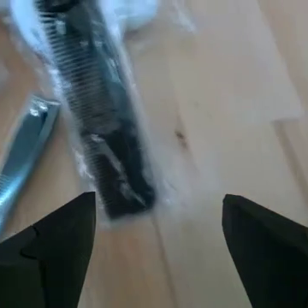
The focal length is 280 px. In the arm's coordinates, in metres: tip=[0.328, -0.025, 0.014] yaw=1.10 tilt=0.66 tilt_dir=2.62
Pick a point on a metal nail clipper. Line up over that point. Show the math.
Metal nail clipper: pixel (11, 175)
Going straight down, the gripper lands at: (151, 210)
Gap right in the image ≈ -0.068 m
Gap up in the image ≈ 0.015 m
Image right, in the arm's axes = (cos(yaw), sin(yaw)) = (cos(1.10), sin(1.10)) = (0.454, 0.891)
Image up, in the arm's axes = (-sin(yaw), cos(yaw)) = (-0.891, 0.454)
Move = gap right × image right + gap up × image up = -0.068 × (0.454, 0.891) + 0.015 × (-0.891, 0.454) = (-0.044, -0.054) m
Goal = tip + move = (0.328, -0.025) + (-0.044, -0.054) = (0.284, -0.079) m
Distance to move = √((-0.044)² + (-0.054)²) = 0.070 m
Lined up to begin with (within 0.02 m)? 0.070 ≥ 0.02, so no
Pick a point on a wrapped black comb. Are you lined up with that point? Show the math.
Wrapped black comb: pixel (99, 128)
Going straight down, the gripper lands at: (151, 210)
Gap right in the image ≈ -0.027 m
Gap up in the image ≈ 0.039 m
Image right, in the arm's axes = (cos(yaw), sin(yaw)) = (cos(1.10), sin(1.10)) = (0.454, 0.891)
Image up, in the arm's axes = (-sin(yaw), cos(yaw)) = (-0.891, 0.454)
Move = gap right × image right + gap up × image up = -0.027 × (0.454, 0.891) + 0.039 × (-0.891, 0.454) = (-0.047, -0.006) m
Goal = tip + move = (0.328, -0.025) + (-0.047, -0.006) = (0.281, -0.031) m
Distance to move = √((-0.047)² + (-0.006)²) = 0.047 m
Lined up (within 0.02 m)? 0.047 ≥ 0.02, so no
